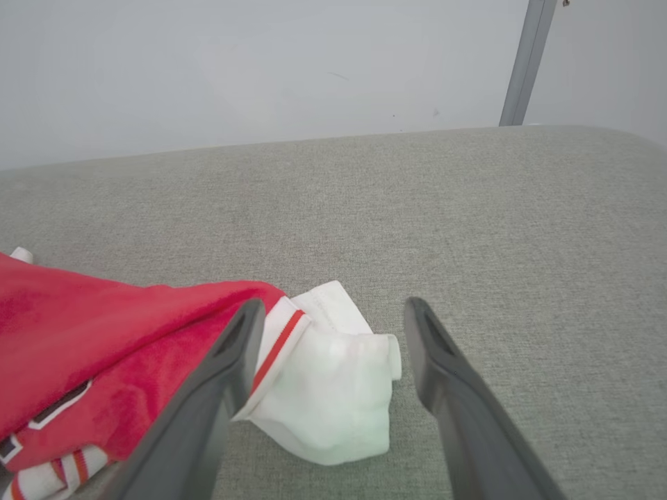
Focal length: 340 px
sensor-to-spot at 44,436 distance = 12 cm.
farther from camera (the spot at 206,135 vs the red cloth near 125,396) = The spot at 206,135.
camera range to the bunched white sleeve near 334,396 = 15 cm.
